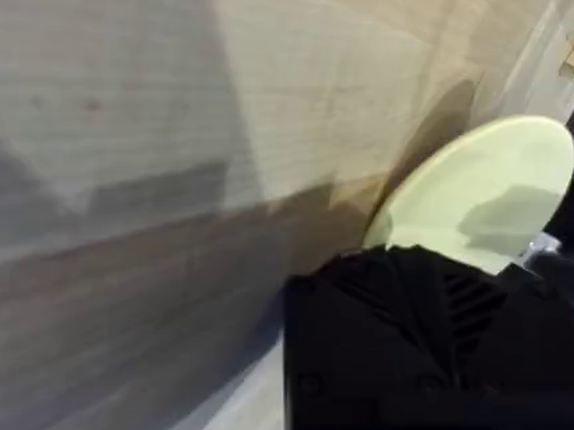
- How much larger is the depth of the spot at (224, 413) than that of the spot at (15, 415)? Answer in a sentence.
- In this image, the spot at (224, 413) is behind the spot at (15, 415) by roughly 9 centimeters.
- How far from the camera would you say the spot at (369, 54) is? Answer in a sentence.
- The depth of the spot at (369, 54) is 12 centimeters.
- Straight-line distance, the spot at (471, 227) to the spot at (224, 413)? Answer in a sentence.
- The direct distance between the spot at (471, 227) and the spot at (224, 413) works out to 13 centimeters.
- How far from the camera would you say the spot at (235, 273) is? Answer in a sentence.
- The spot at (235, 273) appears at a camera distance of 12 centimeters.
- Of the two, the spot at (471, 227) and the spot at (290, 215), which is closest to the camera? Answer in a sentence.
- In the depth comparison of the spot at (471, 227) and the spot at (290, 215), the closer one is the spot at (290, 215).
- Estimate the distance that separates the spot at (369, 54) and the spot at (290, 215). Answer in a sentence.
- The distance of the spot at (369, 54) from the spot at (290, 215) is about 5 centimeters.
